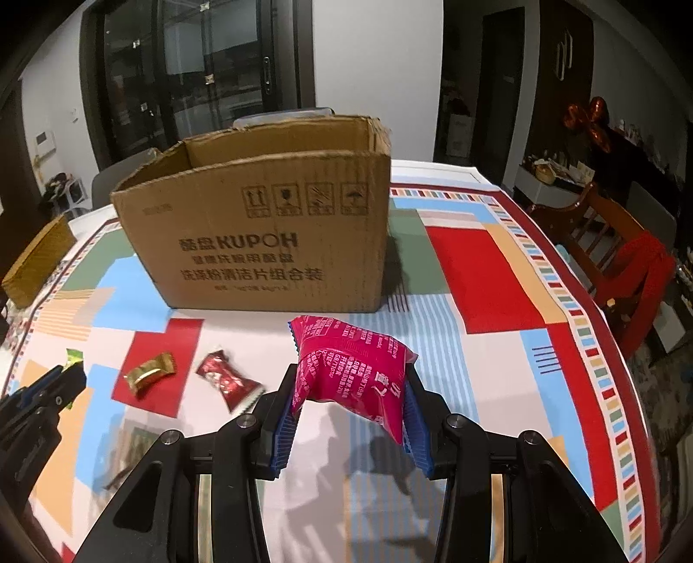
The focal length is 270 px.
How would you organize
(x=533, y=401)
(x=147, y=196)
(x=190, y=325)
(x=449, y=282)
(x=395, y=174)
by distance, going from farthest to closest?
1. (x=395, y=174)
2. (x=449, y=282)
3. (x=190, y=325)
4. (x=533, y=401)
5. (x=147, y=196)

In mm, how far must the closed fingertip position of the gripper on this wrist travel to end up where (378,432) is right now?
77

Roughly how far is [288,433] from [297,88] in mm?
1442

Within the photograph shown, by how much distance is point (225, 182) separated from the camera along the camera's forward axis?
14.8cm

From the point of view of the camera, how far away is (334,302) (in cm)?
23.8

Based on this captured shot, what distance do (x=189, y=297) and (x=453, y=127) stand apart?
3557 millimetres

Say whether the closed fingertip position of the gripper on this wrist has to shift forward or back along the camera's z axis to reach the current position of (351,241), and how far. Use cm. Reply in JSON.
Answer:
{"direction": "forward", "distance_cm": 5.6}

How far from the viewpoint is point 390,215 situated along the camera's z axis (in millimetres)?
381

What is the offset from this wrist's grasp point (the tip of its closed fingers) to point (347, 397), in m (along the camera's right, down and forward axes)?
(-0.002, 0.000, -0.036)

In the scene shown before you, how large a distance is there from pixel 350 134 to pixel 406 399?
26.5 cm

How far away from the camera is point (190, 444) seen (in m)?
0.064

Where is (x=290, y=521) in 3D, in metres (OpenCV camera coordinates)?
(-0.039, 0.147, 0.128)

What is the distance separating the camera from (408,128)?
43.74 inches

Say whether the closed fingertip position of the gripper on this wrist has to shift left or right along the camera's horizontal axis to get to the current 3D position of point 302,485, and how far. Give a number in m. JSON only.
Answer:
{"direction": "left", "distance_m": 0.034}

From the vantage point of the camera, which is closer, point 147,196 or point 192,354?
point 147,196

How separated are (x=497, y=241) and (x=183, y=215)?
377mm

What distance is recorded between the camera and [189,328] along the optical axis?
236mm

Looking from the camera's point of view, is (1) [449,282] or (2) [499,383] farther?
(1) [449,282]

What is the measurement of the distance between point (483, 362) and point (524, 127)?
8.431 feet

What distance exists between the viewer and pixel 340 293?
0.227 m

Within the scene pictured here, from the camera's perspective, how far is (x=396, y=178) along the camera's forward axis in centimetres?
49.1

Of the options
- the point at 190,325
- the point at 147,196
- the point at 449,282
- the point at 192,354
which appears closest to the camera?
the point at 147,196

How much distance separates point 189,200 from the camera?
15.6cm

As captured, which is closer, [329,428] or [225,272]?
[329,428]

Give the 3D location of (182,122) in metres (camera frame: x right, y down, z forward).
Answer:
(-0.993, -1.035, 1.086)

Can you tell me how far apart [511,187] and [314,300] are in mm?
2656

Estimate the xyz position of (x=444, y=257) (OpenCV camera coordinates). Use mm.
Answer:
(115, -50, 311)
